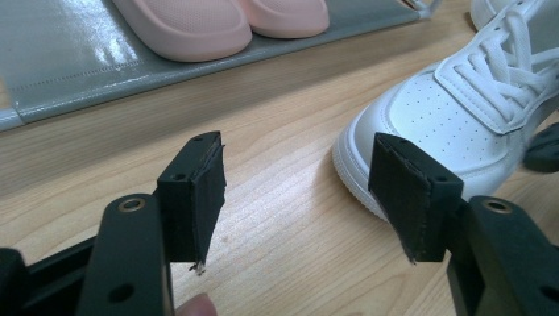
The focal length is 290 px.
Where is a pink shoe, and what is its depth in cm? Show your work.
Position in the image: (191, 29)
Opposite edges: (135, 30), (249, 30)
Span in the image = 249 - 135 = 114 px
Real span: about 8.6 cm
Distance from the camera = focal length * real span / span in the image = 290 * 8.6 / 114 = 21.9 cm
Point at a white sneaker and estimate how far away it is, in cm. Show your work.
Position in the image: (468, 108)
Opposite edges: (432, 64), (509, 174)
Span in the image = sqrt((509 - 432)^2 + (174 - 64)^2) = 134 px
Real span: about 8.7 cm
Distance from the camera = focal length * real span / span in the image = 290 * 8.7 / 134 = 18.8 cm
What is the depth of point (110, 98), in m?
0.193
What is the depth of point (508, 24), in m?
0.203
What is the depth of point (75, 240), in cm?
14.5
